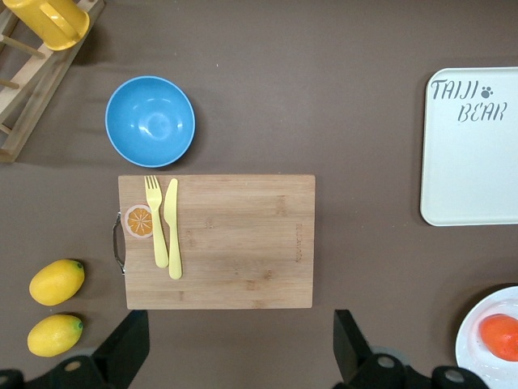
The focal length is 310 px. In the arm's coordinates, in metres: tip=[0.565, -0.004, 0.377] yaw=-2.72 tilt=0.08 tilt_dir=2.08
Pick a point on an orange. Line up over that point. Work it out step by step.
Orange: at (137, 219)
Where the gripper would land: (253, 197)
Gap right in the picture ≈ -0.196 m
Gap up in the picture ≈ -0.032 m
Picture right, in the arm's axes = (cos(yaw), sin(yaw)) = (cos(-2.72), sin(-2.72)) = (-0.912, -0.409)
Picture up, in the arm's axes = (-sin(yaw), cos(yaw)) = (0.409, -0.912)
Move = gap right × picture right + gap up × picture up = -0.196 × (-0.912, -0.409) + (-0.032) × (0.409, -0.912) = (0.166, 0.109) m
Goal = tip + move = (0.565, -0.004) + (0.166, 0.109) = (0.731, 0.105) m
Length of the move = √(0.166² + 0.109²) = 0.199 m
Lined up before the move (within 0.02 m)? 0.199 ≥ 0.02, so no
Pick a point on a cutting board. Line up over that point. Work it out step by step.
Cutting board: at (247, 226)
Where the gripper would land: (253, 197)
Gap right in the picture ≈ -0.012 m
Gap up in the picture ≈ -0.049 m
Picture right, in the arm's axes = (cos(yaw), sin(yaw)) = (cos(-2.72), sin(-2.72)) = (-0.912, -0.409)
Picture up, in the arm's axes = (-sin(yaw), cos(yaw)) = (0.409, -0.912)
Move = gap right × picture right + gap up × picture up = -0.012 × (-0.912, -0.409) + (-0.049) × (0.409, -0.912) = (-0.009, 0.050) m
Goal = tip + move = (0.565, -0.004) + (-0.009, 0.050) = (0.556, 0.046) m
Length of the move = √((-0.009)² + 0.050²) = 0.051 m
Lined up before the move (within 0.02 m)? 0.051 ≥ 0.02, so no
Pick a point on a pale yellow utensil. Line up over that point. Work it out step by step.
Pale yellow utensil: at (154, 194)
Where the gripper would land: (253, 197)
Gap right in the picture ≈ -0.166 m
Gap up in the picture ≈ 0.010 m
Picture right, in the arm's axes = (cos(yaw), sin(yaw)) = (cos(-2.72), sin(-2.72)) = (-0.912, -0.409)
Picture up, in the arm's axes = (-sin(yaw), cos(yaw)) = (0.409, -0.912)
Move = gap right × picture right + gap up × picture up = -0.166 × (-0.912, -0.409) + 0.010 × (0.409, -0.912) = (0.155, 0.059) m
Goal = tip + move = (0.565, -0.004) + (0.155, 0.059) = (0.720, 0.055) m
Length of the move = √(0.155² + 0.059²) = 0.166 m
Lined up before the move (within 0.02 m)? 0.166 ≥ 0.02, so no
